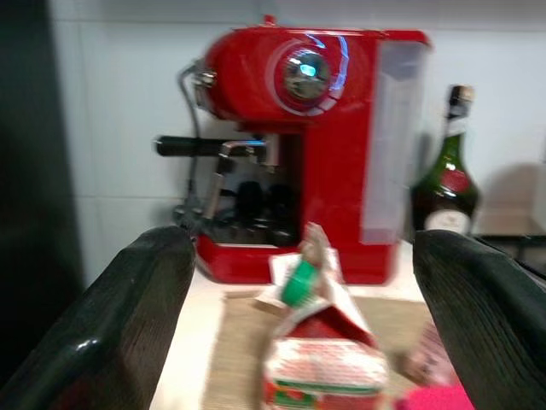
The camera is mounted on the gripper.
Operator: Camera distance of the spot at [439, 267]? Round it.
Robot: It's 3 inches away.
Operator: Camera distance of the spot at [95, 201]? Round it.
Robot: It's 23 inches away.
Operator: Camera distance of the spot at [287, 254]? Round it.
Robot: It's 15 inches away.
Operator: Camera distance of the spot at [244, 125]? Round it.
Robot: It's 15 inches away.
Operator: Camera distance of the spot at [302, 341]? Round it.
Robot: It's 7 inches away.
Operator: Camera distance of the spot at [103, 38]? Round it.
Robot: It's 21 inches away.
